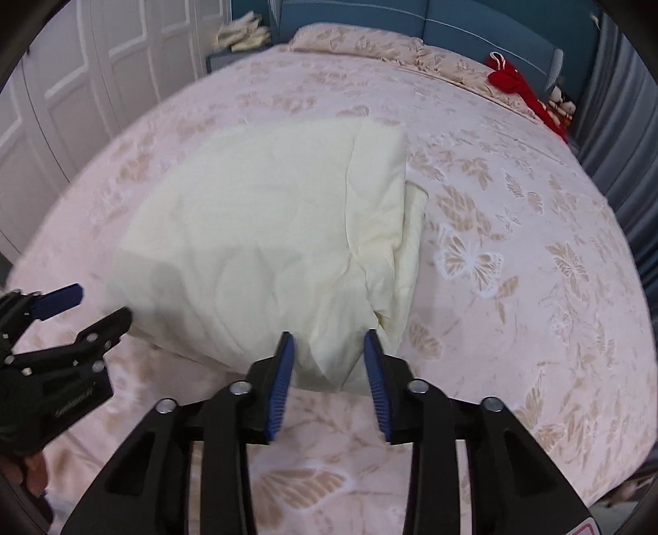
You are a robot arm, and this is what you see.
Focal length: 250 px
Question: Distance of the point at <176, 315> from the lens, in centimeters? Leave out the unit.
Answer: 14

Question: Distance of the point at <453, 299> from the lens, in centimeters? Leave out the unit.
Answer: 27

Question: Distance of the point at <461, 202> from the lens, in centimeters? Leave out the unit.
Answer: 36

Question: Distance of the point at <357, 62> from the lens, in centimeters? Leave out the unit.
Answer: 82

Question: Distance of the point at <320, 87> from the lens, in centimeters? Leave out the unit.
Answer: 58

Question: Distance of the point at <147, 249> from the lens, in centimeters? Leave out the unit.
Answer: 14

